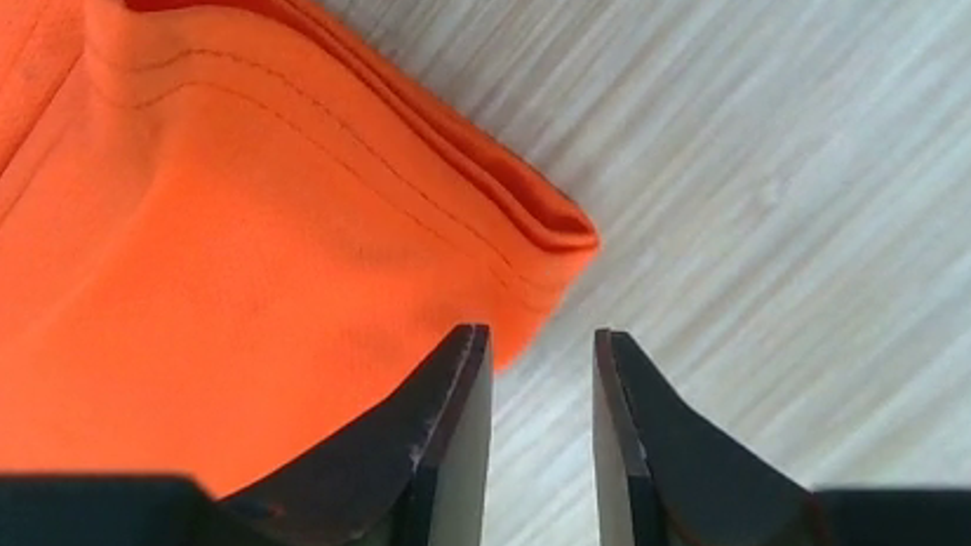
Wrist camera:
Tell me whether the jaws would still fall short of the orange t-shirt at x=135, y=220 once pushed 2 cm along their axis. True or false? -> True
How far should you strafe to line up with the orange t-shirt? -> Left by 7.9 cm
